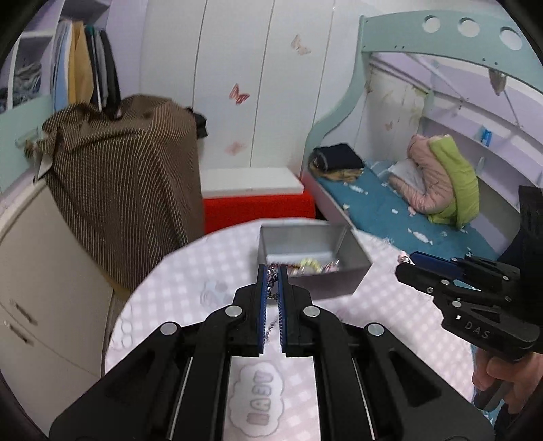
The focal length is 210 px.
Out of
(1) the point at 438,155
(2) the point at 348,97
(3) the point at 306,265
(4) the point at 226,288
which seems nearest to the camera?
(4) the point at 226,288

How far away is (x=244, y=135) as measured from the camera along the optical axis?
1.247m

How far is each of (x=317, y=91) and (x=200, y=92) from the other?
2.436 feet

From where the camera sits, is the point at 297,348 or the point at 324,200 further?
the point at 324,200

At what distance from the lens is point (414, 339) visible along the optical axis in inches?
8.59

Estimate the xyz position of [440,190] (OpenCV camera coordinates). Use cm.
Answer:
(101.8, -16.9, 94.6)

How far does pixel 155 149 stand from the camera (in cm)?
47.9

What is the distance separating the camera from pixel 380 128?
1407 millimetres

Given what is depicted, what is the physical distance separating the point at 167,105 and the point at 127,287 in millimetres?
803

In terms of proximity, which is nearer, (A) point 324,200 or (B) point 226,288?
(B) point 226,288

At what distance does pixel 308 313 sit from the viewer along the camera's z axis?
0.245ft

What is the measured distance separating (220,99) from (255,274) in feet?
3.717

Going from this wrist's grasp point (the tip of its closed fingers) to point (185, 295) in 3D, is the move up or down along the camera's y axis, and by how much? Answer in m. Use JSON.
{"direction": "down", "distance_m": 0.073}

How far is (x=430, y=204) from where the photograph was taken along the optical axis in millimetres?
1000

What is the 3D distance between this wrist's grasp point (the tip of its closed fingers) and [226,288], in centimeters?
17.5

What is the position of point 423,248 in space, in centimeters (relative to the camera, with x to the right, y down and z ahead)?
(75.0, 14.7, 83.0)

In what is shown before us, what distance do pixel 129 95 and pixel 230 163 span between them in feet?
2.652

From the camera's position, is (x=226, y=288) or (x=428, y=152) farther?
(x=428, y=152)

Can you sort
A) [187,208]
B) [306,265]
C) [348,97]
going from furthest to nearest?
[348,97] > [187,208] > [306,265]

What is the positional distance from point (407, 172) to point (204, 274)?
4.690ft

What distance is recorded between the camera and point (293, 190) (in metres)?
1.213

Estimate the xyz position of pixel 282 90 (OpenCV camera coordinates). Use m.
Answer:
(0.066, -0.793, 1.119)

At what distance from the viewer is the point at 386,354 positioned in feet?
0.156

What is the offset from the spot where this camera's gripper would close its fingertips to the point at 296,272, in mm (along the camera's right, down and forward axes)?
(38, 46, 177)

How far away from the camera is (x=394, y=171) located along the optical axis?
1.257 meters

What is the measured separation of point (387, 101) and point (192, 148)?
146.5cm

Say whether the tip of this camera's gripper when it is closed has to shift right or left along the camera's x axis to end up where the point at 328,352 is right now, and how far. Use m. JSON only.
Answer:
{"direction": "right", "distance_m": 0.018}
